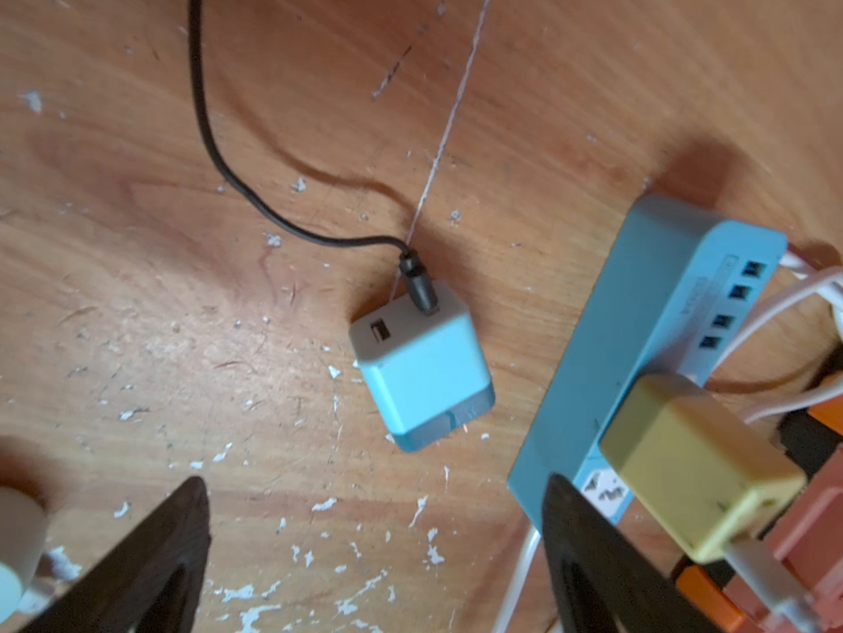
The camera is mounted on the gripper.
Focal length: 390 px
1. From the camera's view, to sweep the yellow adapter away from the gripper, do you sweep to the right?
yes
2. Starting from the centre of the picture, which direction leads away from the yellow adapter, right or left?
left
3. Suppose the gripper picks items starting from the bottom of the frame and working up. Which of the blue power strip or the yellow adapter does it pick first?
the yellow adapter
